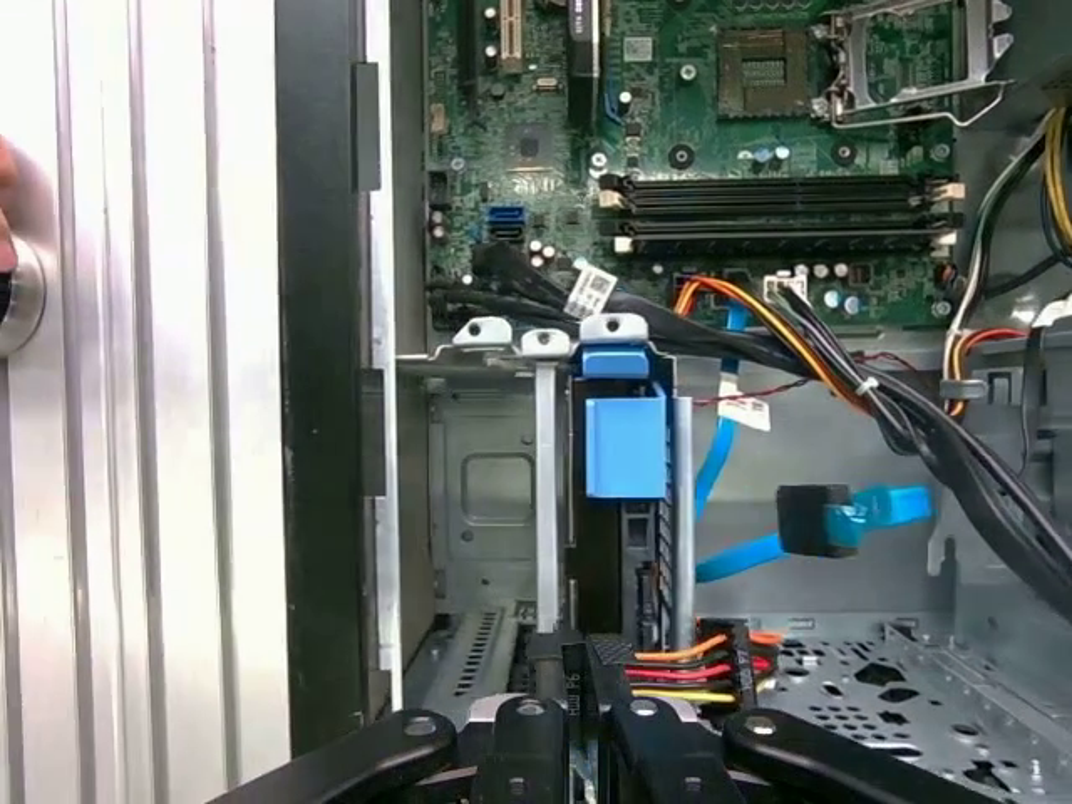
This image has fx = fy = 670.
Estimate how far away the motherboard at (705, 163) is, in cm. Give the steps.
Physical size ~ 24.3 cm
Edge pixels: (427, 163), (953, 163)
Size in the image = 953 - 427 = 526 px
Distance from the camera = focal length * physical size / size in the image = 670 * 24.3 / 526 = 31.0 cm
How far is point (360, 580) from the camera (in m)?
0.162
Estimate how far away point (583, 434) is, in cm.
17.7
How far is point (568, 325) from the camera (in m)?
0.254
